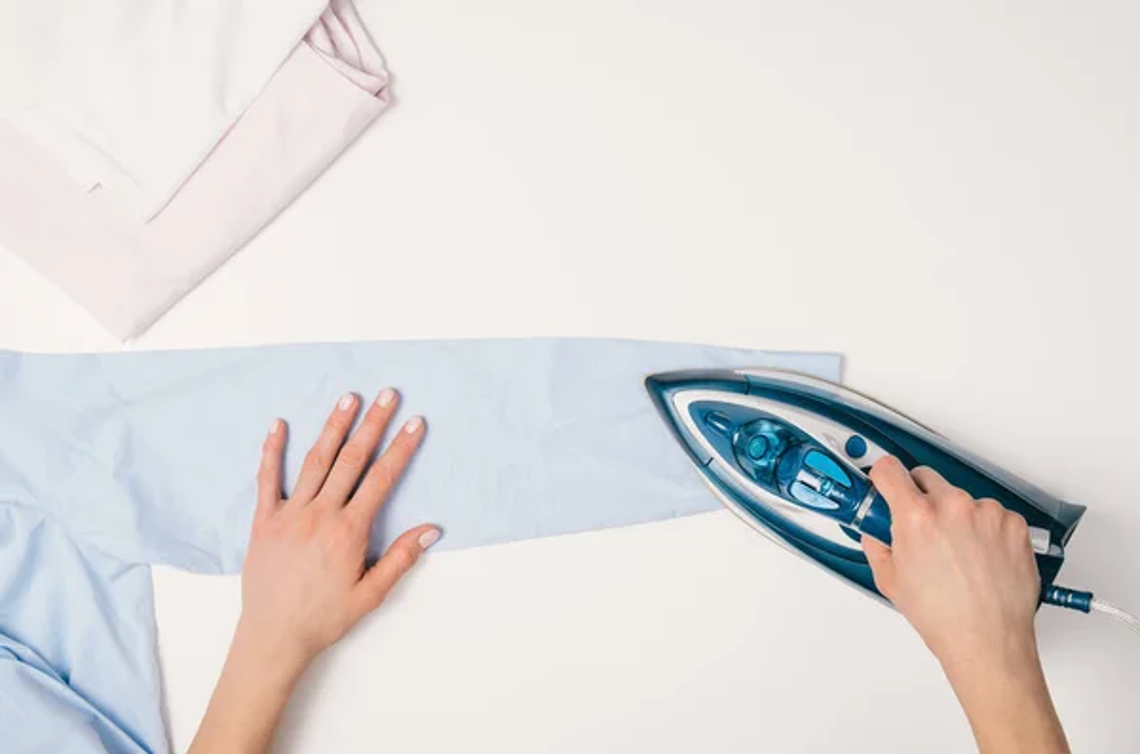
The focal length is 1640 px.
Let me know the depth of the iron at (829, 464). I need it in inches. approx. 39.3 in
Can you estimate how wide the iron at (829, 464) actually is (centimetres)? approx. 10.6 cm
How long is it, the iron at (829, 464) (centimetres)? approx. 27.5 cm
